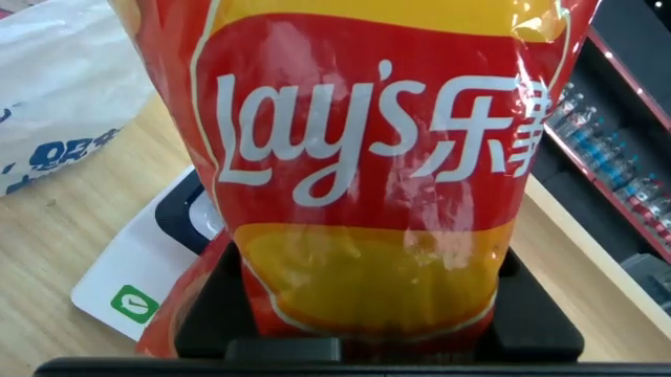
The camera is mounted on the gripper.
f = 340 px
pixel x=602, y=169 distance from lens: 1916 millimeters.
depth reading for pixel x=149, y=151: 253 millimeters.
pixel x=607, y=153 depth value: 1904 millimeters.
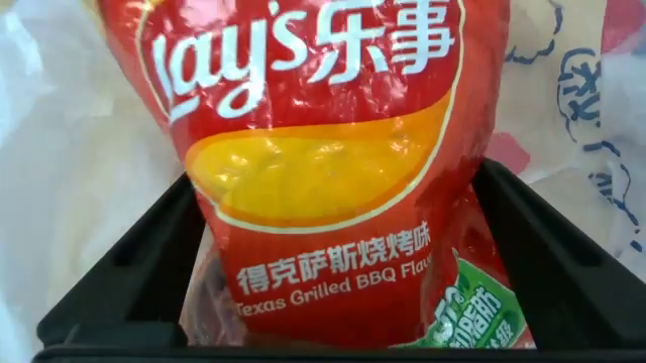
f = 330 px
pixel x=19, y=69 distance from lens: 122 millimeters.
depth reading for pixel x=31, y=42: 124 millimeters.
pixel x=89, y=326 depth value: 61 millimeters.
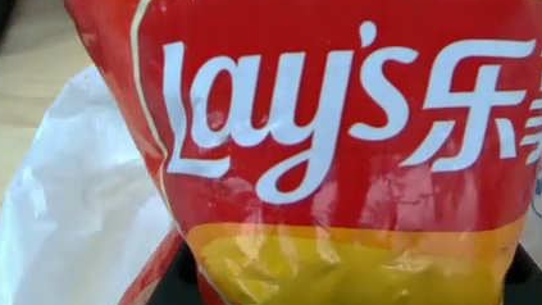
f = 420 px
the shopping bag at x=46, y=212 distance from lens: 184 millimeters.
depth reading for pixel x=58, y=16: 465 millimeters.
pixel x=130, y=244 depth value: 234 millimeters.
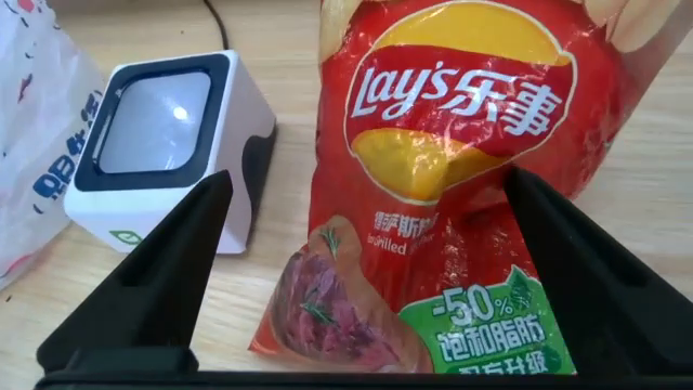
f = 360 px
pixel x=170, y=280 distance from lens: 78 millimeters.
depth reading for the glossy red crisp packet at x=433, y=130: 113 millimeters.
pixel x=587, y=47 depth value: 112 millimeters.
